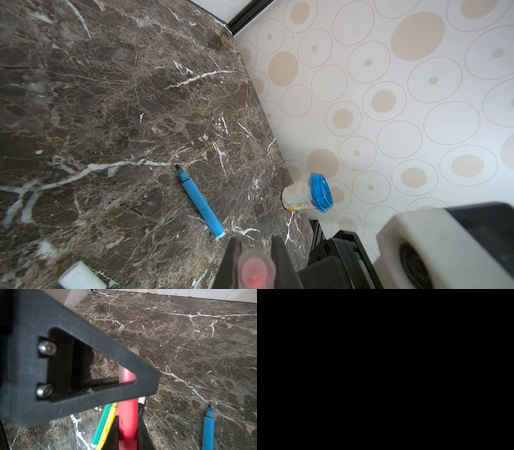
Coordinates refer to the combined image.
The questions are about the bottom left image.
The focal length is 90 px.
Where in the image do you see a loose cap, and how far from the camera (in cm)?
[120, 328], 35.2 cm

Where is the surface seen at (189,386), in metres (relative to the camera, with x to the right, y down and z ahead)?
(0.144, 0.039, 0.213)

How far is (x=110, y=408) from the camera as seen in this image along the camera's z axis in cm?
21.9

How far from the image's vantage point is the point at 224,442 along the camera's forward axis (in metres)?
0.160

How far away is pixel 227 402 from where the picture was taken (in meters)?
0.184

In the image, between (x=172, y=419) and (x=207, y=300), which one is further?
(x=207, y=300)

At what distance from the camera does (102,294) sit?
1.710 feet

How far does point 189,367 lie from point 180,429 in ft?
0.449

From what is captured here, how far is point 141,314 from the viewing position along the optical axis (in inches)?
14.37

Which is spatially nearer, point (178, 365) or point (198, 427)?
point (198, 427)

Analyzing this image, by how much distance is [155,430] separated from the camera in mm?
191

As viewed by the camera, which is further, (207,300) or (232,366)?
(207,300)

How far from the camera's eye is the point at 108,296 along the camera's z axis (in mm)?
495

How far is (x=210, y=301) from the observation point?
0.313 m

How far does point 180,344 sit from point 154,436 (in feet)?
0.770

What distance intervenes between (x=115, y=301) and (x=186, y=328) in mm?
359

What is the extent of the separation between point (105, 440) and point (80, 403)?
31 mm

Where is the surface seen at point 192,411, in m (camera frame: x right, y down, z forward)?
(0.137, 0.083, 0.191)
